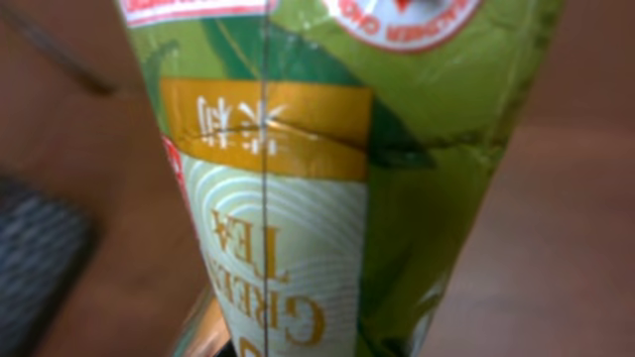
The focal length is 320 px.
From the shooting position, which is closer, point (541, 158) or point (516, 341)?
point (516, 341)

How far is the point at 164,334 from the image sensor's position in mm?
454

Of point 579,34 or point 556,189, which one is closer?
point 579,34

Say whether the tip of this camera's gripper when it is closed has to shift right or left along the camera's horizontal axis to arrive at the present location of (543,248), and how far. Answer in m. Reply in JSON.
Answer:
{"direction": "right", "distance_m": 0.273}

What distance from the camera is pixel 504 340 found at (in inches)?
13.72

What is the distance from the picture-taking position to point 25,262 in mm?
449

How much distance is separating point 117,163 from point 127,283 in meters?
0.267

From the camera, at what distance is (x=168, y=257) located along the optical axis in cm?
51.4

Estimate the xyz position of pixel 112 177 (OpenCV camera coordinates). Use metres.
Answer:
(-0.403, 0.000, 0.638)

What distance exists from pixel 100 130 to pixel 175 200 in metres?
0.321

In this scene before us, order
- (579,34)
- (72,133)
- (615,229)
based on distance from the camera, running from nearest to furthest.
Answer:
(579,34), (615,229), (72,133)

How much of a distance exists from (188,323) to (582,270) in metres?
0.500

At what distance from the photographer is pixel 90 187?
64.2cm

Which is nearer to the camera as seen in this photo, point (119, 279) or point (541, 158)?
point (541, 158)

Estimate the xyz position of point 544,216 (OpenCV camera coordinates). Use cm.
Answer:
(28.5, 4.9, 39.6)

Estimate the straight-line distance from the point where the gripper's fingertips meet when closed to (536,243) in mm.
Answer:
396

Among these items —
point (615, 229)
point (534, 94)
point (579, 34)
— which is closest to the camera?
point (579, 34)

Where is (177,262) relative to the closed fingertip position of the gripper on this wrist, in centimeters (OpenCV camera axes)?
(-21.7, 10.0, 41.1)

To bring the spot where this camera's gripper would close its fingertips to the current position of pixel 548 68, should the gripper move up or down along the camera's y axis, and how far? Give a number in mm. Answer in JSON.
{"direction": "up", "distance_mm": 167}

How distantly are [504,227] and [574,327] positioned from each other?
121mm

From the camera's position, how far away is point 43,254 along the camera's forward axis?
1.545ft

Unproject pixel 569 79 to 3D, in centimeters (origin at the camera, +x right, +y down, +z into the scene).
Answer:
(31.4, -12.0, 39.3)

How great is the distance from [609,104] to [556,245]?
0.199 m

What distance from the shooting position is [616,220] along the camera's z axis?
37.3 cm

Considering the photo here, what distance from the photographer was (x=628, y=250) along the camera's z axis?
0.357 meters

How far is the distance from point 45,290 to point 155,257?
157mm

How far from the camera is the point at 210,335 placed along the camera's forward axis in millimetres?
400
